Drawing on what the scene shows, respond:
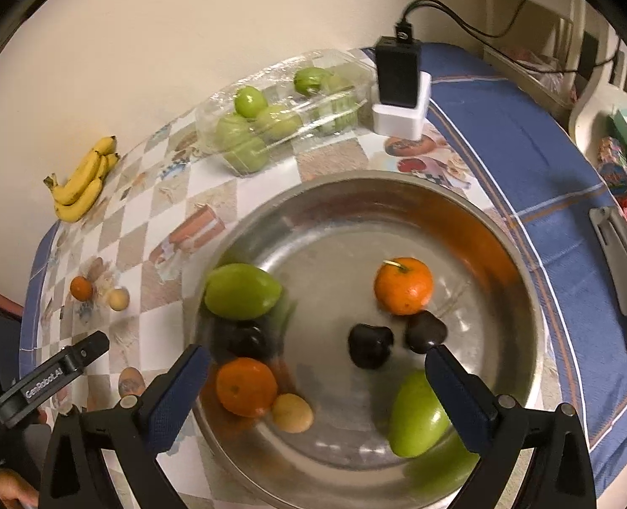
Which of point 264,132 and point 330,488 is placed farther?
point 264,132

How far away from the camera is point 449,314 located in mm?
150

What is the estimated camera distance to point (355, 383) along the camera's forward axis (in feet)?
0.492

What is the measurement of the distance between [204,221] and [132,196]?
0.191 m

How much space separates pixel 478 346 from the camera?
13.5cm

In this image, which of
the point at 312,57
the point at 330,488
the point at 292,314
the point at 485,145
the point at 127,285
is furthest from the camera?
the point at 312,57

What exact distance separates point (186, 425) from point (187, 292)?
0.120 meters

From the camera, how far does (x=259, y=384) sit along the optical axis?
0.137 metres

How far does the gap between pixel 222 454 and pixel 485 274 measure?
0.680 ft

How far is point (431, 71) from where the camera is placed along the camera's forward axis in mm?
278

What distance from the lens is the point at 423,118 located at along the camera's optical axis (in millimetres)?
215

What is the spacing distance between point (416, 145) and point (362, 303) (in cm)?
16.3

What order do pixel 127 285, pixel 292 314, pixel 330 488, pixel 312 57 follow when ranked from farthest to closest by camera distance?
pixel 312 57 > pixel 127 285 > pixel 292 314 > pixel 330 488

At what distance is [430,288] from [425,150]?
0.147 m

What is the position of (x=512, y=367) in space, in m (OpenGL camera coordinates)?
(0.122, -0.066, -0.111)

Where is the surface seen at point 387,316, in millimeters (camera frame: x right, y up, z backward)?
(49, -41, -163)

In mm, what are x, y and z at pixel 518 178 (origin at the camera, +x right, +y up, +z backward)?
(191, 76, -177)

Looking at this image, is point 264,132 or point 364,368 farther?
point 264,132

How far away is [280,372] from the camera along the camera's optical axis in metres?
0.164

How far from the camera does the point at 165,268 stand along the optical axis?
234mm

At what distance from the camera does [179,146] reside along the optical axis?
33.3 centimetres

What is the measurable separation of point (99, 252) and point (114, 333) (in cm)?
15.4
